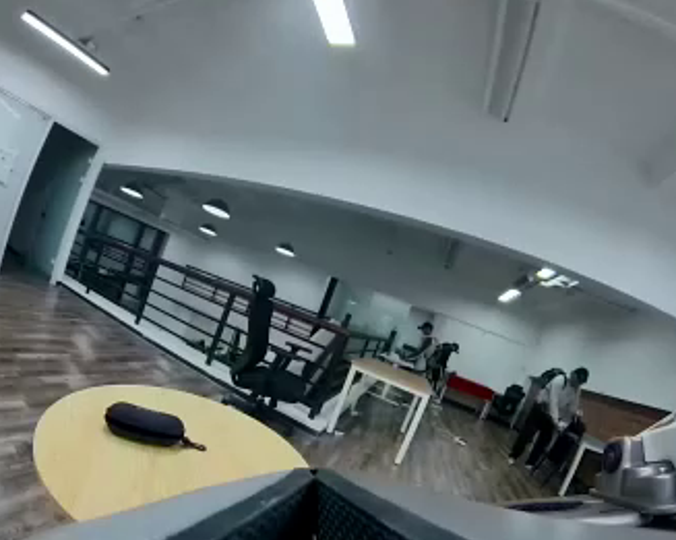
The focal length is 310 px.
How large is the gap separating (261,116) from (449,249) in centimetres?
373.7

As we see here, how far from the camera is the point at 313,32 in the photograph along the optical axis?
2925mm

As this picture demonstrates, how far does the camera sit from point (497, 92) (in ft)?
8.452

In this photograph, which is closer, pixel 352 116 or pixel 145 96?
pixel 352 116

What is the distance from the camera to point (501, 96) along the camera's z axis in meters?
2.580

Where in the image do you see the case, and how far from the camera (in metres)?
(145, 423), 0.495 metres

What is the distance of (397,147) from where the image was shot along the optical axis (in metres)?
3.001

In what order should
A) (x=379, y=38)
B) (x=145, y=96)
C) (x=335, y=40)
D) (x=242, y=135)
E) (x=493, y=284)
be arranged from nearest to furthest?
(x=335, y=40)
(x=379, y=38)
(x=242, y=135)
(x=145, y=96)
(x=493, y=284)

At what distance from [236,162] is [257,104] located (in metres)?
0.735

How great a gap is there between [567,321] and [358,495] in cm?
661.8

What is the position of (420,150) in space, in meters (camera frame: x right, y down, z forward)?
(0.795, -1.160, 2.947)

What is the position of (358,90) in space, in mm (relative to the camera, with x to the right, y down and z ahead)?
(236, -1898, 3140)

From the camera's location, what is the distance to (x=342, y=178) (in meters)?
3.119

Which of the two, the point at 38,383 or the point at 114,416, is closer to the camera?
the point at 114,416

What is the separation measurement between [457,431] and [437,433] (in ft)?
2.920

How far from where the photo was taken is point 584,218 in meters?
2.482

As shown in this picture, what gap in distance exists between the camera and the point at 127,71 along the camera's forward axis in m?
3.887

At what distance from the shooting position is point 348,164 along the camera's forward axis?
3.117 m
